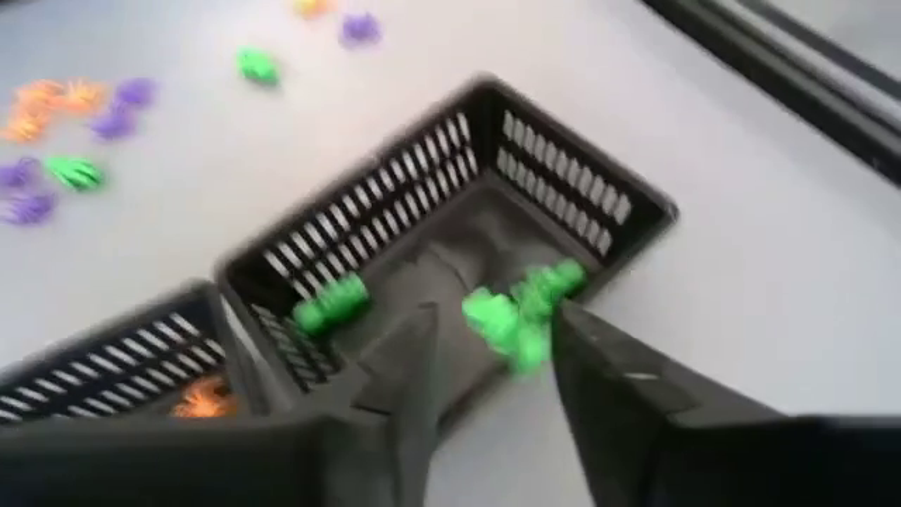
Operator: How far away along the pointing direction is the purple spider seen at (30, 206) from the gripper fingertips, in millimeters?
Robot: around 180 mm
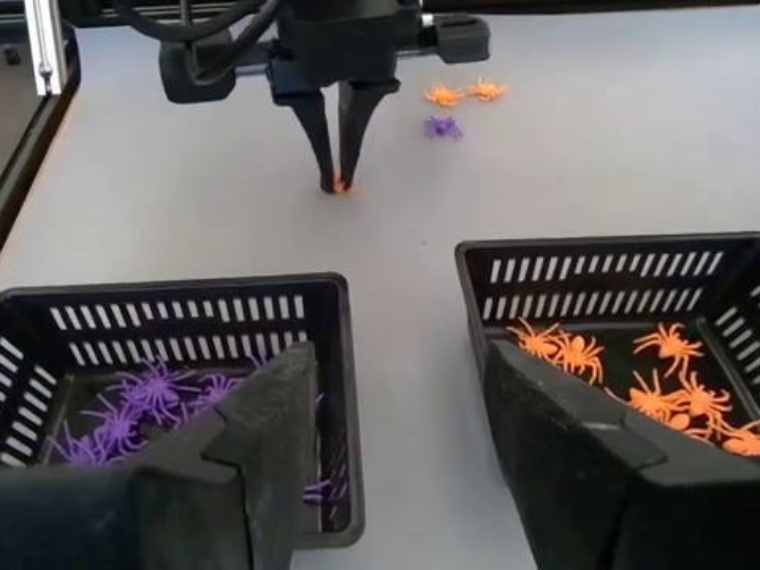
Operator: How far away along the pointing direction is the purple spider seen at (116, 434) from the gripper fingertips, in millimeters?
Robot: around 98 mm
